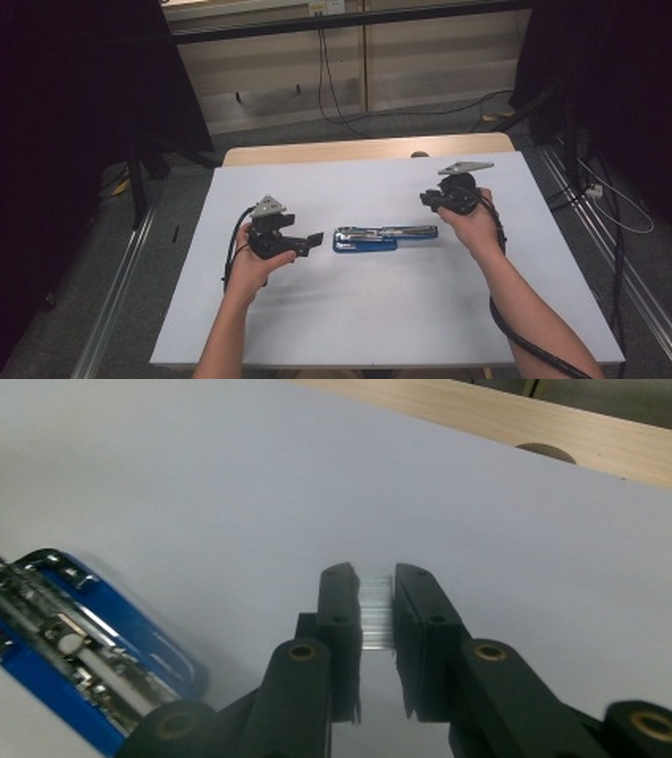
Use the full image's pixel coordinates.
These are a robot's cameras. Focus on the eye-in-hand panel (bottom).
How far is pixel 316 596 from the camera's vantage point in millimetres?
189

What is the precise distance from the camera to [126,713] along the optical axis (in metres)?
0.129

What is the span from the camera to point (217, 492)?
240 mm

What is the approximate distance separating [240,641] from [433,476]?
154mm

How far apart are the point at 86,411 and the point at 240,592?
0.808 feet

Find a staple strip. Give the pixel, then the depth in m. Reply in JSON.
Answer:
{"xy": [375, 612], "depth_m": 0.090}

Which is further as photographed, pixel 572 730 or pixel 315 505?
pixel 315 505

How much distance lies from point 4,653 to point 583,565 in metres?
0.283

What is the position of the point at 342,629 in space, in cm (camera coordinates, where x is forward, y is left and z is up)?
(7.6, -0.1, -1.3)

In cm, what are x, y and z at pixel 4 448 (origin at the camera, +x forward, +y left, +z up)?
(28.6, 25.7, 9.3)

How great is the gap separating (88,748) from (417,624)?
0.158 m

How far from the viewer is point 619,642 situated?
163mm

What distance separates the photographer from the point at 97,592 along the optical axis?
186 mm

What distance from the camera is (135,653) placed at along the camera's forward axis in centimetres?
14.4

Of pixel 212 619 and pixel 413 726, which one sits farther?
pixel 212 619

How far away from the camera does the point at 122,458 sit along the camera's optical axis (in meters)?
0.269

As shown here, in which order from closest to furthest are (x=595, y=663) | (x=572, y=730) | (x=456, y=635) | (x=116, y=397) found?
1. (x=572, y=730)
2. (x=456, y=635)
3. (x=595, y=663)
4. (x=116, y=397)

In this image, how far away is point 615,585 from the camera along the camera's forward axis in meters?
0.179
